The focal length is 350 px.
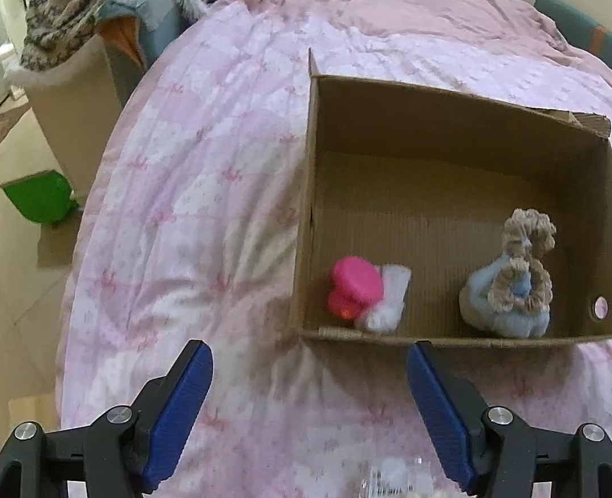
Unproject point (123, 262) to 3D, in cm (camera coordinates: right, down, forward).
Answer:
(-17.7, 1.3, 30.7)

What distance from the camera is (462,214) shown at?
31.3cm

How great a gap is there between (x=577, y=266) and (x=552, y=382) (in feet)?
0.398

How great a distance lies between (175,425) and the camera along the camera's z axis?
80 millimetres

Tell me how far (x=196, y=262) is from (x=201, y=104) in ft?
0.750

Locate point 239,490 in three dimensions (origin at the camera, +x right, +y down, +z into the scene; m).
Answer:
(-0.047, 0.169, 0.200)

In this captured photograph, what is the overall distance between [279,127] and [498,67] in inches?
24.88

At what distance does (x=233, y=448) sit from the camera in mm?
216

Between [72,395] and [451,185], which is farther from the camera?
[451,185]

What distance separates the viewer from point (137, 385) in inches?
9.46

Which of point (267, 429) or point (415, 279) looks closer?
point (267, 429)

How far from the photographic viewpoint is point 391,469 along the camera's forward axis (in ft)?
0.648

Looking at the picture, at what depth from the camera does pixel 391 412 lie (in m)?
0.239

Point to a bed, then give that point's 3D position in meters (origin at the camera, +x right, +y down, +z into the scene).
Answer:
[212, 183], at (-0.101, -0.071, 0.363)

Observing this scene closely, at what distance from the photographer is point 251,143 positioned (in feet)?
1.347

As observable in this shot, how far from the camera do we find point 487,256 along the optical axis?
300mm

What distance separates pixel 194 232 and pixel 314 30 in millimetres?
611

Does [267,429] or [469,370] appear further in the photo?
[469,370]
